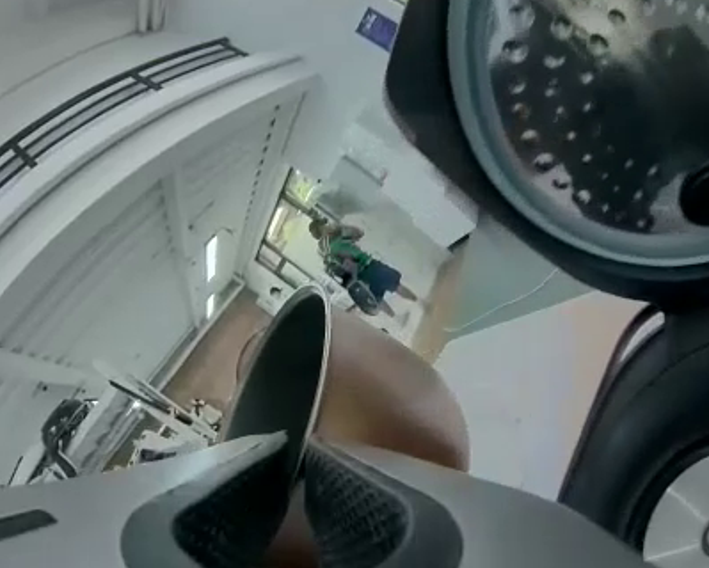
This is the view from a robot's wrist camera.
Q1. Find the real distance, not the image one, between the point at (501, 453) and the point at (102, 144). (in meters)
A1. 2.338

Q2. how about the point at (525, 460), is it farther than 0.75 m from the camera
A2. No

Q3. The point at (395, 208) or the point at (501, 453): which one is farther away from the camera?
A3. point at (395, 208)

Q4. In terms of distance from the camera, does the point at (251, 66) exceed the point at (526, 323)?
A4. Yes

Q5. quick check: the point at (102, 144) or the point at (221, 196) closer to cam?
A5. point at (102, 144)

